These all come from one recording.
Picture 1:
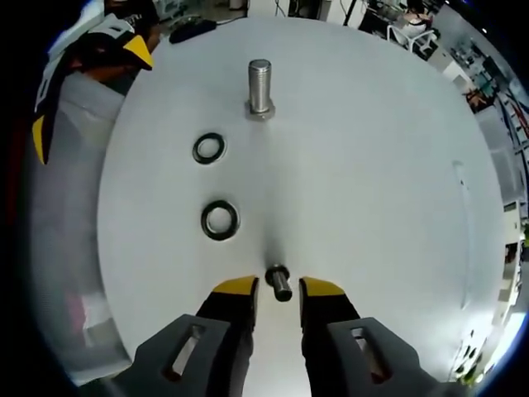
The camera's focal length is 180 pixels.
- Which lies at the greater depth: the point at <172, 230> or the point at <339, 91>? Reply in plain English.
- The point at <339, 91> lies farther out.
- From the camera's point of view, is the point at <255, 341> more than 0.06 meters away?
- Yes
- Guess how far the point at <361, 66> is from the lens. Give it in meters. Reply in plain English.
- Roughly 0.207 meters.
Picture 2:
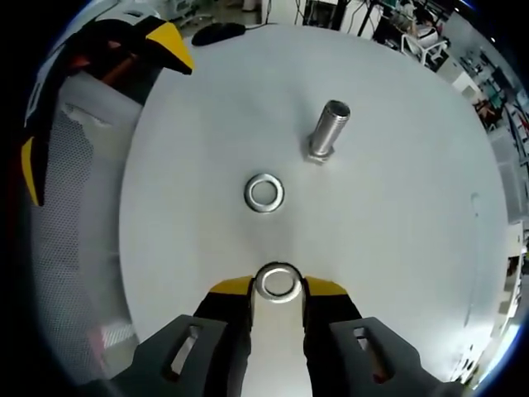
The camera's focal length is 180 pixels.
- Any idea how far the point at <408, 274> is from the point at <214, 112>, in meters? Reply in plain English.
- Straight line: 0.286 meters.
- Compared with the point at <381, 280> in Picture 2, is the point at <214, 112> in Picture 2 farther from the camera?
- Yes
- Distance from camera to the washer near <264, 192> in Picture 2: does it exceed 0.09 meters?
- Yes
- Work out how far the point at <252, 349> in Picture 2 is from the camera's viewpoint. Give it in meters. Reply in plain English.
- It's 0.121 meters away.
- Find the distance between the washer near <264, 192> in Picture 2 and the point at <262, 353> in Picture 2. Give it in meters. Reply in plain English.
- They're about 0.154 meters apart.
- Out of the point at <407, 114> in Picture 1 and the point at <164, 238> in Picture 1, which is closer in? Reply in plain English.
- Should be the point at <164, 238> in Picture 1.
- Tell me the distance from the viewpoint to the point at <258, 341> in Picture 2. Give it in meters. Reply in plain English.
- About 0.124 meters from the camera.
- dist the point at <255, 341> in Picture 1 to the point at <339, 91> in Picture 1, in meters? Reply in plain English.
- Around 0.301 meters.
